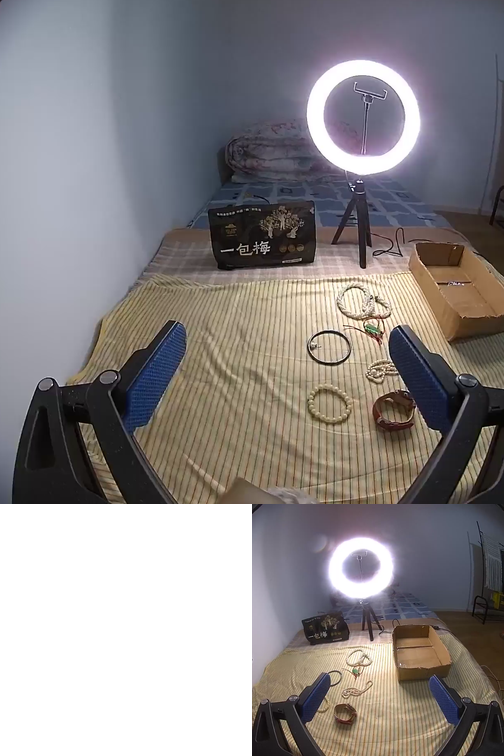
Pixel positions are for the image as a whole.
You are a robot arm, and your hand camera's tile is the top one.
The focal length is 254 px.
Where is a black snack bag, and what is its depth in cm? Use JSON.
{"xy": [264, 237], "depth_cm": 56.2}
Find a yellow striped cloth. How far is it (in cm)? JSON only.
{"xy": [243, 364], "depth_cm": 35.2}
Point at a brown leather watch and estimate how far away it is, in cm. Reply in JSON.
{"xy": [393, 410], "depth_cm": 27.5}
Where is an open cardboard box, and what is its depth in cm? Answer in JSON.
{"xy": [463, 290], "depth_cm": 46.7}
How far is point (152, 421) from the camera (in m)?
0.25
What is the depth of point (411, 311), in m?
0.44
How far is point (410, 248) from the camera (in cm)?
65.7
